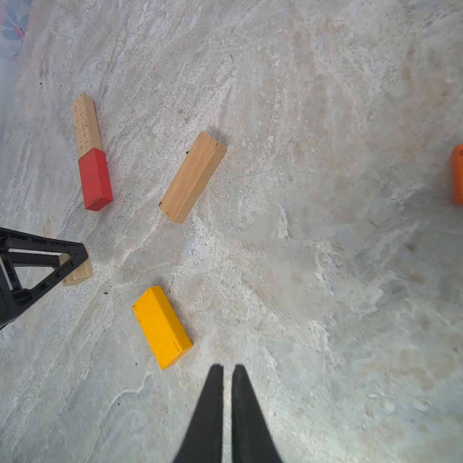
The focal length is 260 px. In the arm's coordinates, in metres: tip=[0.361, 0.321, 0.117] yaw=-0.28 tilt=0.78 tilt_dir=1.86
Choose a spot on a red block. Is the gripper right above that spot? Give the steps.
Red block: at (93, 163)
Spot straight below the gripper: (299, 332)
Gap right in the image ≈ -0.220 m
Gap up in the image ≈ 0.153 m
Image right, in the arm's axes = (cos(yaw), sin(yaw)) = (cos(-0.28), sin(-0.28)) = (0.961, -0.276)
Image up, in the arm's axes = (-sin(yaw), cos(yaw)) = (0.276, 0.961)
Move = gap right × image right + gap up × image up = -0.220 × (0.961, -0.276) + 0.153 × (0.276, 0.961) = (-0.169, 0.208) m
New position = tip + move = (0.361, 0.321) + (-0.169, 0.208) = (0.192, 0.529) m
Distance to move = √((-0.169)² + 0.208²) = 0.268 m
Lined up (within 0.02 m)? 0.268 ≥ 0.02, so no
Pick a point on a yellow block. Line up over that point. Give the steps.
Yellow block: at (170, 343)
Spot straight below the gripper: (299, 332)
Gap right in the image ≈ -0.105 m
Gap up in the image ≈ -0.016 m
Image right, in the arm's axes = (cos(yaw), sin(yaw)) = (cos(-0.28), sin(-0.28)) = (0.961, -0.276)
Image up, in the arm's axes = (-sin(yaw), cos(yaw)) = (0.276, 0.961)
Move = gap right × image right + gap up × image up = -0.105 × (0.961, -0.276) + (-0.016) × (0.276, 0.961) = (-0.105, 0.014) m
New position = tip + move = (0.361, 0.321) + (-0.105, 0.014) = (0.256, 0.335) m
Distance to move = √((-0.105)² + 0.014²) = 0.106 m
Lined up before moving (within 0.02 m)? 0.106 ≥ 0.02, so no
